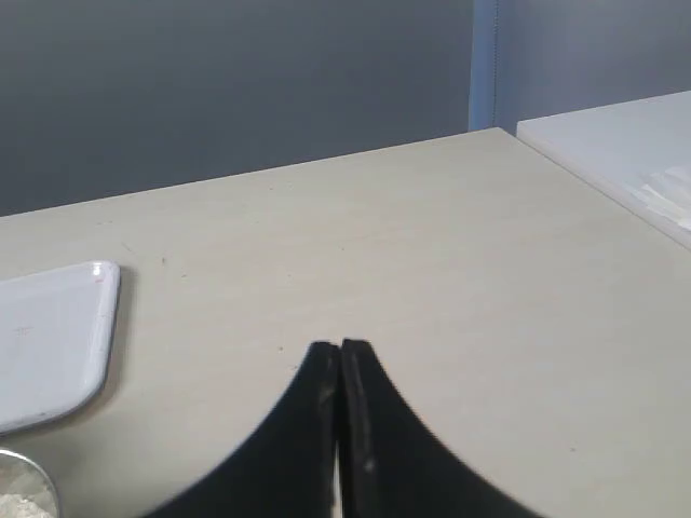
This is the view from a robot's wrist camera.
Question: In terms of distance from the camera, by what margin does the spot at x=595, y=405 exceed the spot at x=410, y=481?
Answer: around 26.1 cm

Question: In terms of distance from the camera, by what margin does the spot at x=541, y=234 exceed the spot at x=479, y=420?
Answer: around 16.8 cm

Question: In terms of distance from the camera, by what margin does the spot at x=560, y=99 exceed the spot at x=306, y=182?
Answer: around 38.0 cm

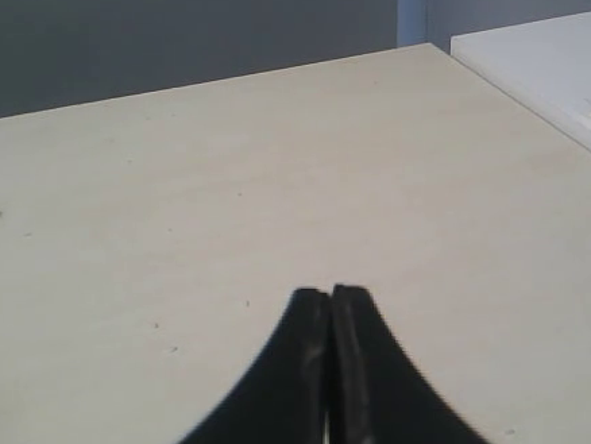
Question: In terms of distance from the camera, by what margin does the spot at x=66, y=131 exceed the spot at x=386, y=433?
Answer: around 54.4 cm

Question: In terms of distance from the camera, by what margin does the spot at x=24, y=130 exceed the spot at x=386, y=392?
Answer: around 54.1 cm

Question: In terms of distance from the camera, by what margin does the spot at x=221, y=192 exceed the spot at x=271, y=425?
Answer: around 43.5 cm

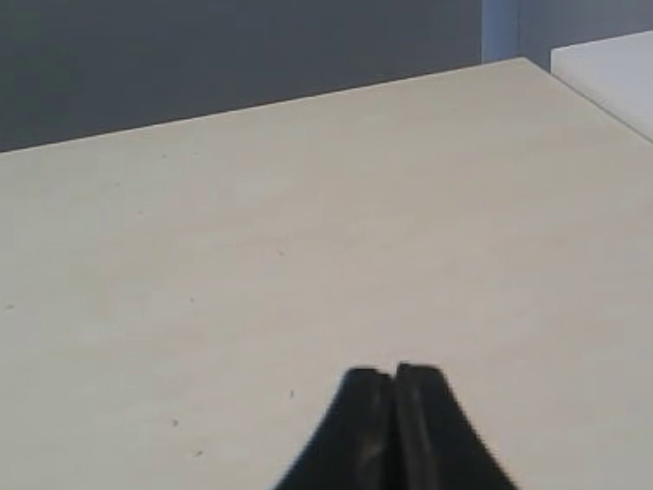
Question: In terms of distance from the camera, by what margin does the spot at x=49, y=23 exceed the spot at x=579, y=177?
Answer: around 27.7 cm

